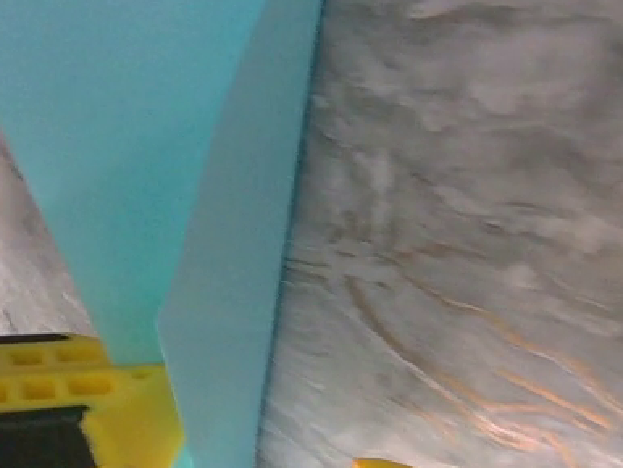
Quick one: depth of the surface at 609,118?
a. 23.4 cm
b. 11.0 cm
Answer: b.
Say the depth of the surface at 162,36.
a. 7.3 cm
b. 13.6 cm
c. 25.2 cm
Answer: b.
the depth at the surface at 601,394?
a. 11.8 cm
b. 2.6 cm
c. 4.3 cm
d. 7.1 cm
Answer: a.
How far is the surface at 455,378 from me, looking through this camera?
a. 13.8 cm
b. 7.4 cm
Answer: a.
